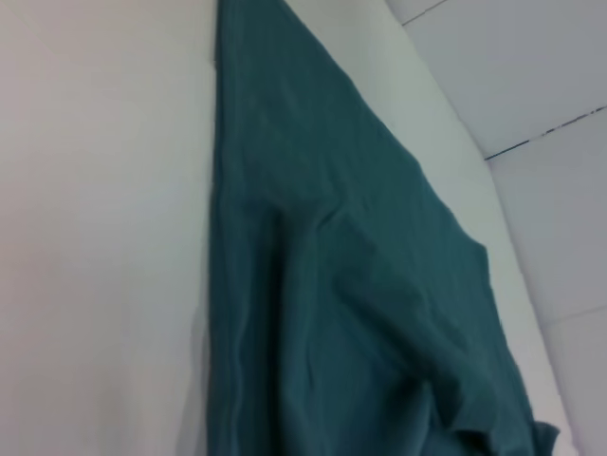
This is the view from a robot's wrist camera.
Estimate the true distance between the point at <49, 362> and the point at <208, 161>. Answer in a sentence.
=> The estimated distance from the point at <208, 161> to the point at <49, 362> is 5.8 in.
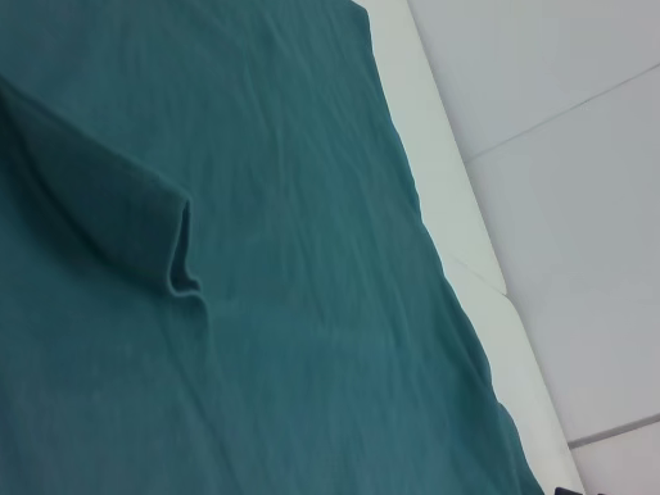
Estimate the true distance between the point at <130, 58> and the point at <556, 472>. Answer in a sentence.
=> The estimated distance from the point at <556, 472> to the point at <130, 58> is 23.3 in.
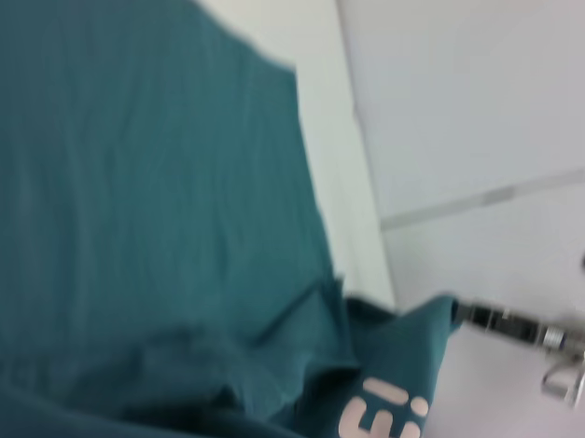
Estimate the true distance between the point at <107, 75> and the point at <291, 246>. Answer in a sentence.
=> The estimated distance from the point at <291, 246> to the point at <107, 75> is 10.5 in.
